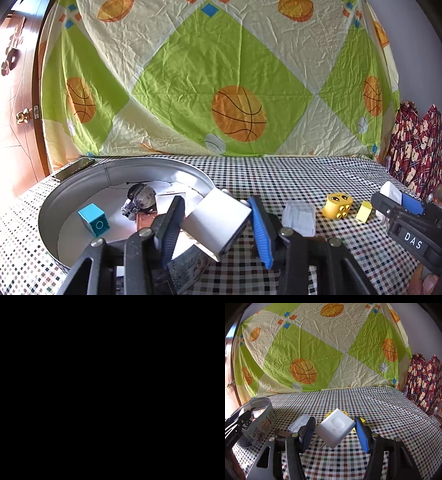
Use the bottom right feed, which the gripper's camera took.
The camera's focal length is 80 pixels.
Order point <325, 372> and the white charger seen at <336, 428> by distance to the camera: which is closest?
white charger seen at <336, 428>

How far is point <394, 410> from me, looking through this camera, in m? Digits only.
0.27

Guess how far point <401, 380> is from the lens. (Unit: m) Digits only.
0.46

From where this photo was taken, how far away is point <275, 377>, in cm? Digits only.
43

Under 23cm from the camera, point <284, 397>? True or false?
False

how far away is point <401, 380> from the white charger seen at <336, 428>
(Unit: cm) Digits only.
63

